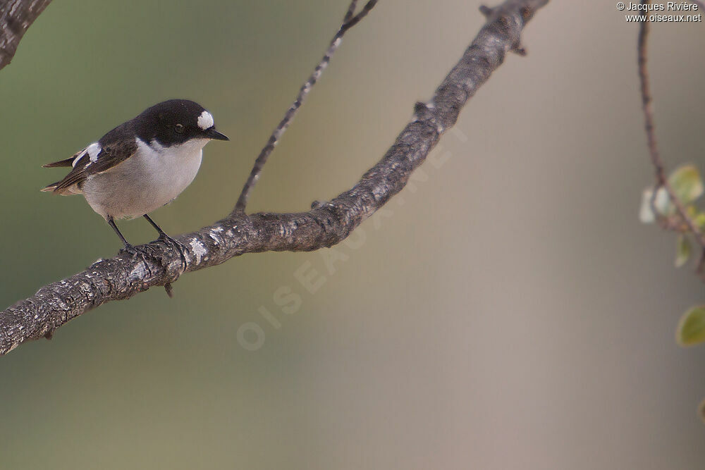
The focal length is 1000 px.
> Based on this photo, what's the distance between the spot at (144, 266) and the black and white bird at (140, 163) (millimetres)?
128 millimetres
> Estimate how far from the lens the black and white bird is. Answer in millimetres.
583 millimetres
> Camera-to-spot at (324, 225) range (millimetres)?
519 millimetres
> If I'm looking through this camera, how far away is the spot at (144, 266) (millimetres)?
472 millimetres
> Tell me the distance between the spot at (353, 213) and the spot at (324, 225). Answer in millimetres.
20 millimetres
